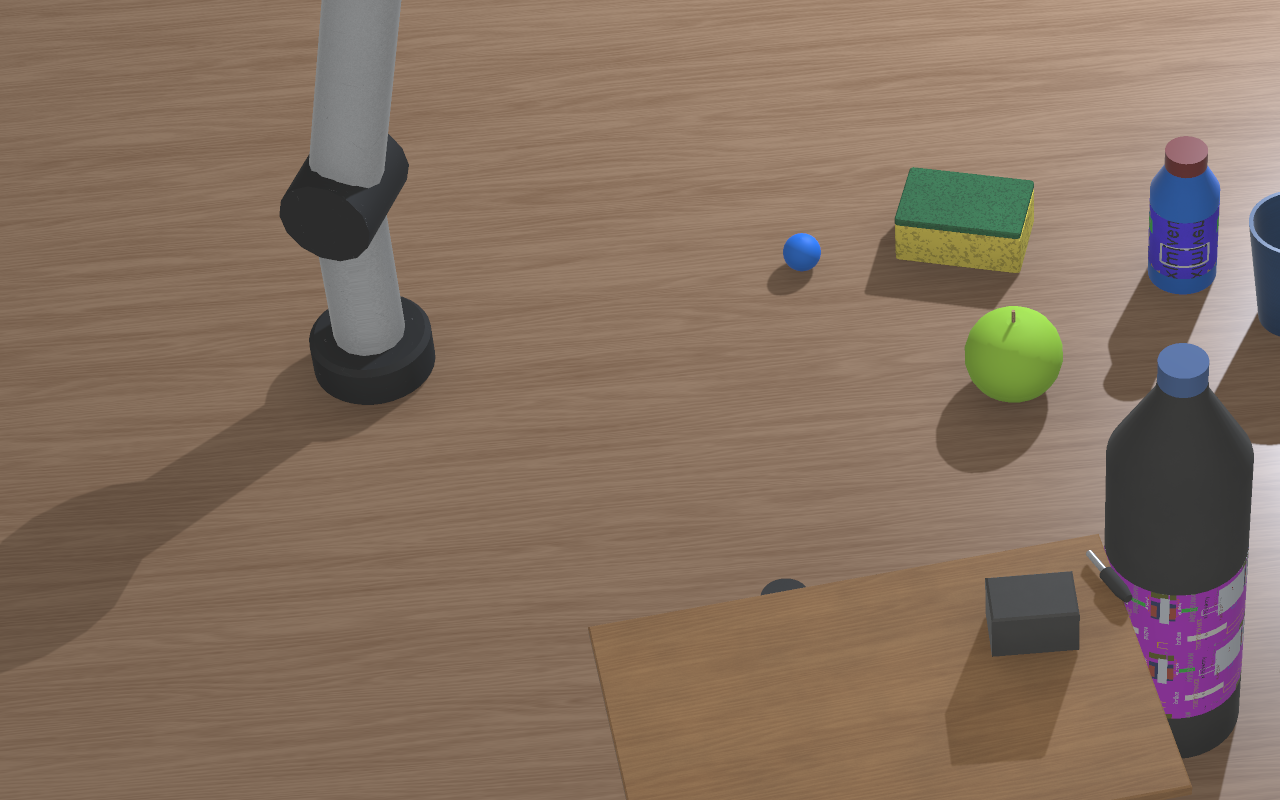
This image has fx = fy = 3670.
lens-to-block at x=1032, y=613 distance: 2.0m.
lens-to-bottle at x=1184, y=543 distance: 2.2m.
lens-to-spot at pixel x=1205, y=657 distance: 2.3m.
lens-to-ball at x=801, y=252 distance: 2.7m.
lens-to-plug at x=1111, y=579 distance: 2.0m.
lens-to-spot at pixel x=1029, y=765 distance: 1.9m.
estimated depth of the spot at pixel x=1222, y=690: 2.3m.
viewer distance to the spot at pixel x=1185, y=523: 2.2m.
